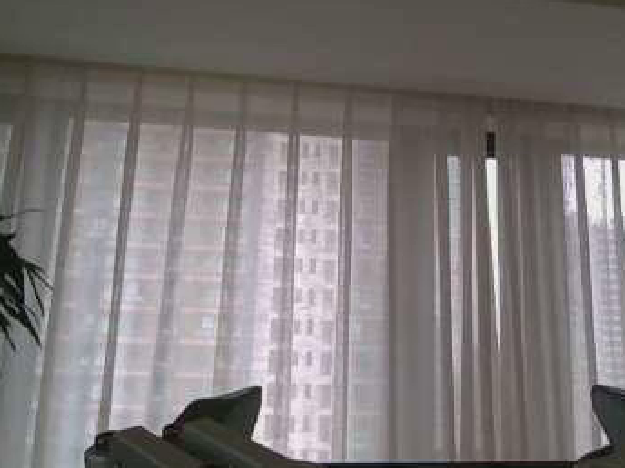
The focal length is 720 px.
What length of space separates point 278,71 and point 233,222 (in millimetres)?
537

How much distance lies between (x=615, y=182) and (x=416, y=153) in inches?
31.27

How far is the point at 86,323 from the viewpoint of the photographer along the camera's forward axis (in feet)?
7.871

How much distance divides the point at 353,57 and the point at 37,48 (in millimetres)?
1009

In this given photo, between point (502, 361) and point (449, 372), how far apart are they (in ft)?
0.646

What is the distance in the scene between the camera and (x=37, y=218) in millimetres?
2488

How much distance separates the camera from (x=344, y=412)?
2.372m

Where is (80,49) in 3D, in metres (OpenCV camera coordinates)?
(-0.734, -0.592, 2.381)

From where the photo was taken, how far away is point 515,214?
261.5 centimetres

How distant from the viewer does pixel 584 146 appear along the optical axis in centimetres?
270.3

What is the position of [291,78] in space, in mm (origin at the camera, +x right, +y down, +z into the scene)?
(-67, -541, 2510)

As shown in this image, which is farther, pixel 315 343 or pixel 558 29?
pixel 315 343

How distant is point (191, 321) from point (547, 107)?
61.65 inches

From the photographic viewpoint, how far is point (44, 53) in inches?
94.98

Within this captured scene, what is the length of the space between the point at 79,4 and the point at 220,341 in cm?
110.7

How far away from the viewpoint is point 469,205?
8.515ft

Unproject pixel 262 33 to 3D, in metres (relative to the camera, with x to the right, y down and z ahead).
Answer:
(-0.144, -0.601, 2.166)

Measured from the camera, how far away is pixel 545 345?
8.199ft

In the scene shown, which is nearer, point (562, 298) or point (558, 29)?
point (558, 29)

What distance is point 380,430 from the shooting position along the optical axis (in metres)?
2.365
